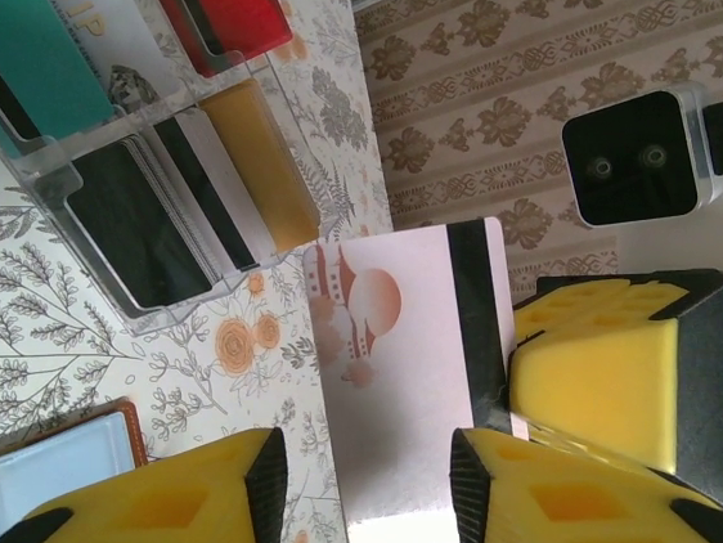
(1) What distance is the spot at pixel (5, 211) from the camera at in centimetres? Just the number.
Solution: 23.1
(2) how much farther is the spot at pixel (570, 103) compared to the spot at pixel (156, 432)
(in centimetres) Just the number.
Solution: 35.5
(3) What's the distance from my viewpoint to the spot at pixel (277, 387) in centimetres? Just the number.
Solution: 38.9
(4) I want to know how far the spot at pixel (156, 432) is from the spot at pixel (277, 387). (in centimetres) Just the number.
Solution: 11.8
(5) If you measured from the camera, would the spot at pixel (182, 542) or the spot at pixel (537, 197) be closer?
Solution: spot at pixel (182, 542)
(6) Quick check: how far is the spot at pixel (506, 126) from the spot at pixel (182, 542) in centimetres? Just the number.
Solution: 69.2
